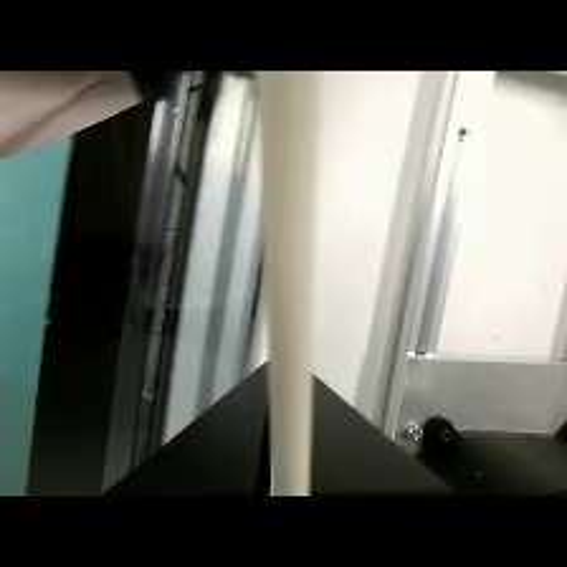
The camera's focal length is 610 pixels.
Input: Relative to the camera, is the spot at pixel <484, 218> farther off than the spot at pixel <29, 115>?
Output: Yes
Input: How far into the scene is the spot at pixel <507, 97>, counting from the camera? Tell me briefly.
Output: The spot at pixel <507, 97> sits about 333 mm away.
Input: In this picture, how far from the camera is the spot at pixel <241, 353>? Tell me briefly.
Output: It's about 309 mm away.
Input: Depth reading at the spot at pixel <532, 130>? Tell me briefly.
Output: Roughly 344 mm.
